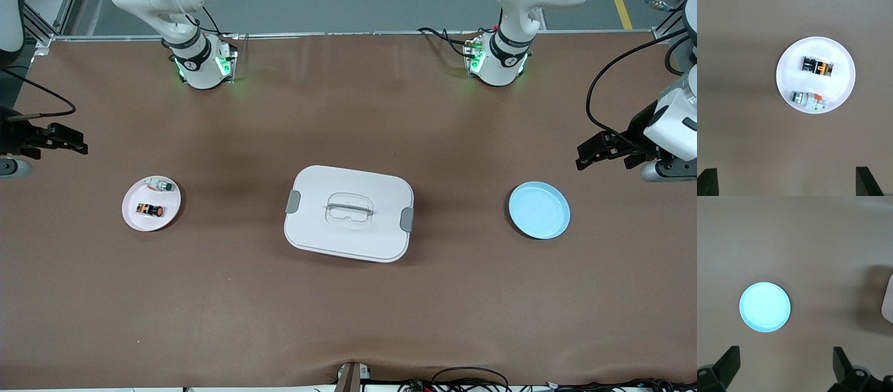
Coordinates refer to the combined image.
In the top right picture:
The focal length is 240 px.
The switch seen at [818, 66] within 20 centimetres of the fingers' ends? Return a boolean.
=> False
